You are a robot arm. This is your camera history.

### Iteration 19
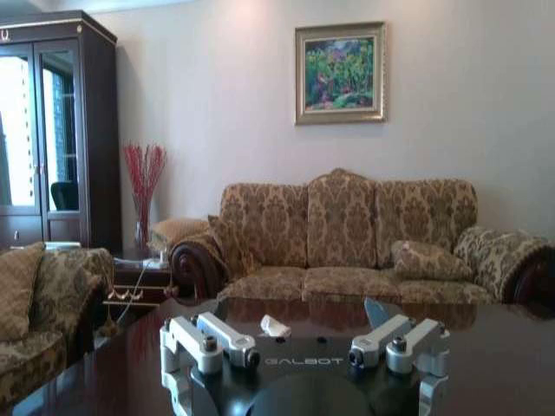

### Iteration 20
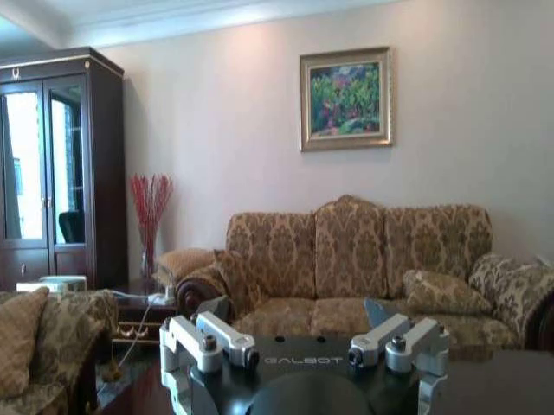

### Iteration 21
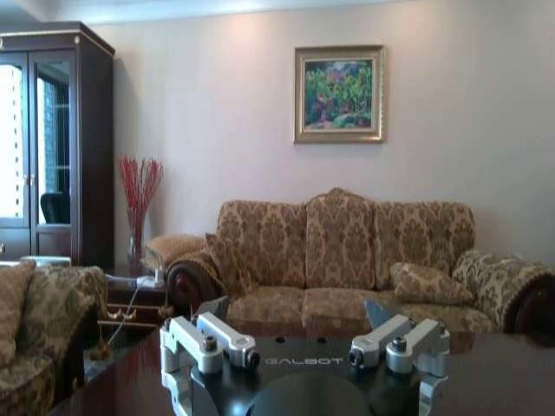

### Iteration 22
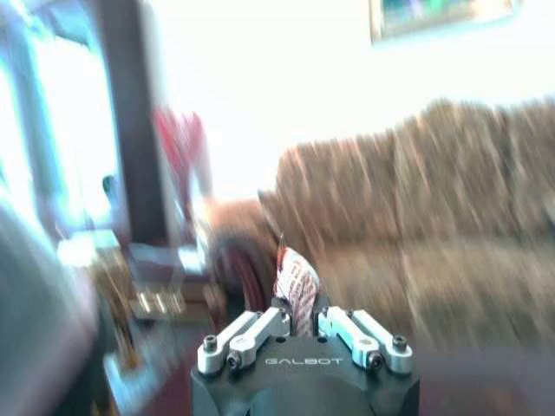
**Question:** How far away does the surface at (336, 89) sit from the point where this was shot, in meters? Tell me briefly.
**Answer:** 1.91 meters from the camera.

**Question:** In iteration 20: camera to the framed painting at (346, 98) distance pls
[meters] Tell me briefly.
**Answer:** Its depth is about 2.44 meters.

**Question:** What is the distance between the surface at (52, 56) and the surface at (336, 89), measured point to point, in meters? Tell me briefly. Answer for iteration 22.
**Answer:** approx 2.20 meters

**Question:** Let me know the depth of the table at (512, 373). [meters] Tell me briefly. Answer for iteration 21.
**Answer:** It's 0.87 meters away.

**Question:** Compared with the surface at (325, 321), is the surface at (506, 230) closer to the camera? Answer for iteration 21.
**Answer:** Nope

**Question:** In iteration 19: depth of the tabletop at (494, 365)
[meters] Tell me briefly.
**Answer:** 0.75 meters, roughly.

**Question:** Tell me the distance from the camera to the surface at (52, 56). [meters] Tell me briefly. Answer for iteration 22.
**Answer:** I'd estimate 2.17 meters.

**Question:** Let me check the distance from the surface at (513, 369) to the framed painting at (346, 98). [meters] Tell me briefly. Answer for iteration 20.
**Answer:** Roughly 1.89 meters.

